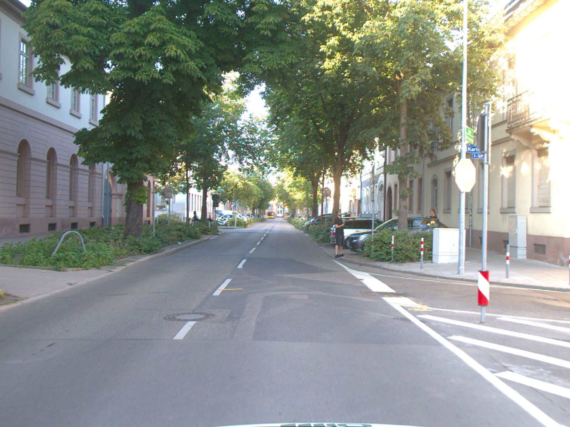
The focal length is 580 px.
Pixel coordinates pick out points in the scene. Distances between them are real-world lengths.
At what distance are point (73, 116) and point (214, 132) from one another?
10.8m

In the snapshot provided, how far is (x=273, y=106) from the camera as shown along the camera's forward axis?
30.2 meters

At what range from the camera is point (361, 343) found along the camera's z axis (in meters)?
6.98

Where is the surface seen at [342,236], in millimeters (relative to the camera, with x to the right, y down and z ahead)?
(2329, 886, 23028)

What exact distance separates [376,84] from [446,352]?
1518 centimetres

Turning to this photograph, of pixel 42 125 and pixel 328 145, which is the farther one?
pixel 328 145

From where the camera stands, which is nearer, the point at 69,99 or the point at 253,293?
the point at 253,293

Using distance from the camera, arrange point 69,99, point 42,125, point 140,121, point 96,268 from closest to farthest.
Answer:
point 96,268 < point 140,121 < point 42,125 < point 69,99

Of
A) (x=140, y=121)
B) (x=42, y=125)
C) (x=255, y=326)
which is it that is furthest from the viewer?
(x=42, y=125)

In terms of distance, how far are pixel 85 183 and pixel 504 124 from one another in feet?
75.7

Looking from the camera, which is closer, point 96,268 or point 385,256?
point 96,268

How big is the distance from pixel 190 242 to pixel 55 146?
8.14 m

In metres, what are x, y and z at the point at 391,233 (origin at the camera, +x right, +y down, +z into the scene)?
(3.82, 0.67, 20.53)

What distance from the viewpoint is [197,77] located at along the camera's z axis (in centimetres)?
1918

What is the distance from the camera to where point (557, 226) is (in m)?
18.0

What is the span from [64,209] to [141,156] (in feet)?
37.9

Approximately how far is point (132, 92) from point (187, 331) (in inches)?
624

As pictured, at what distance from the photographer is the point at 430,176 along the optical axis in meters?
33.5

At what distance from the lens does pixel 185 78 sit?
20904mm

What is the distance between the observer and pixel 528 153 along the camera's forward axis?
20.2 metres

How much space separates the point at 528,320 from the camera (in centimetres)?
891

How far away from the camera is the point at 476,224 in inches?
1006

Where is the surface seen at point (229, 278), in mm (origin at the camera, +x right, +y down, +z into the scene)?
(-1402, 1550, 14527)
